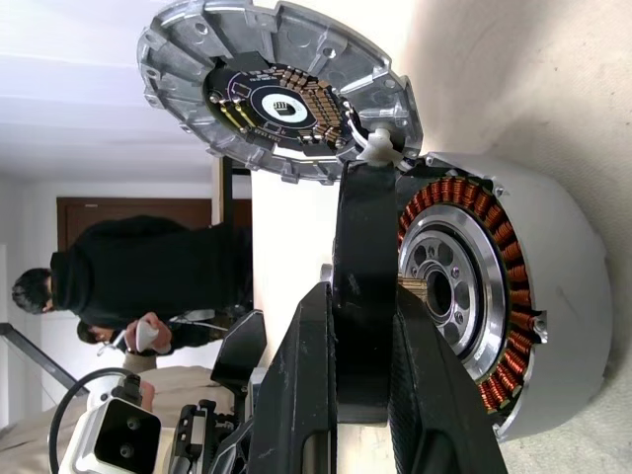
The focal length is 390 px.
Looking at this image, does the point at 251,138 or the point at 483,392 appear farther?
the point at 251,138

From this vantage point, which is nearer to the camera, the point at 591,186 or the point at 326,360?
the point at 326,360

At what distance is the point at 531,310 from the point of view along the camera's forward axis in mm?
93

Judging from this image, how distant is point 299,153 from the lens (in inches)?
5.93

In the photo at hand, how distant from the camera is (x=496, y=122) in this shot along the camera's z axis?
0.136 meters

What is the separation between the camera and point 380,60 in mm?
92

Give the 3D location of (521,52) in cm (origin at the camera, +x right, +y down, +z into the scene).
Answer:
(6.7, -5.7, 12.3)

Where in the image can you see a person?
(127, 276)

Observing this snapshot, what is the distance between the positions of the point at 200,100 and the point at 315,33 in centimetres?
5.3

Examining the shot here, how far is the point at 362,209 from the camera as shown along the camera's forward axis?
0.085 metres

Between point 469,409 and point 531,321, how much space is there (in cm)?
4.2

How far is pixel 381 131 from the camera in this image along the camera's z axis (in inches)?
4.60

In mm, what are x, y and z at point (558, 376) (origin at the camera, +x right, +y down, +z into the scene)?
(60, 35, 94)

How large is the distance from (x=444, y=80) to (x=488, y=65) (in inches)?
0.99

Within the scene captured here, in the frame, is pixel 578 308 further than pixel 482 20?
No

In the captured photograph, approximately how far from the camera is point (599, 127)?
0.331 ft

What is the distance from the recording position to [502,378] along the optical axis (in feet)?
0.329

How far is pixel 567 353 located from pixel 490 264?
2.7 centimetres
